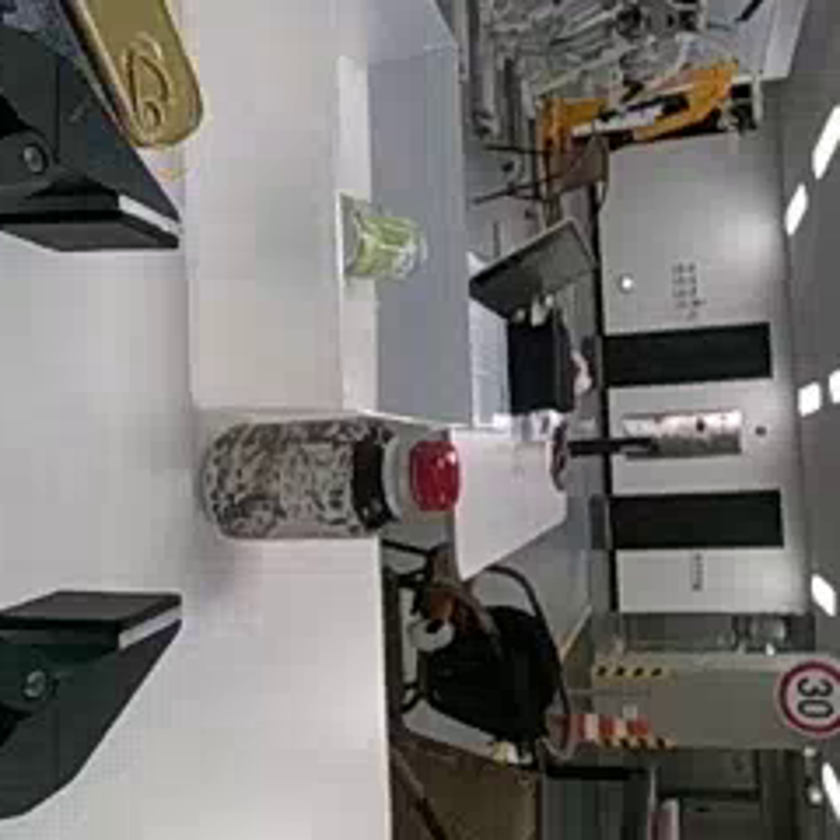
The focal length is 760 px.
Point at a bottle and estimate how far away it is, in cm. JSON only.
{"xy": [320, 481], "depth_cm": 38.8}
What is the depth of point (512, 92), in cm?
515.1
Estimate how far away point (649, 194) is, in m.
6.777
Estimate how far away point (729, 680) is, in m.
4.942
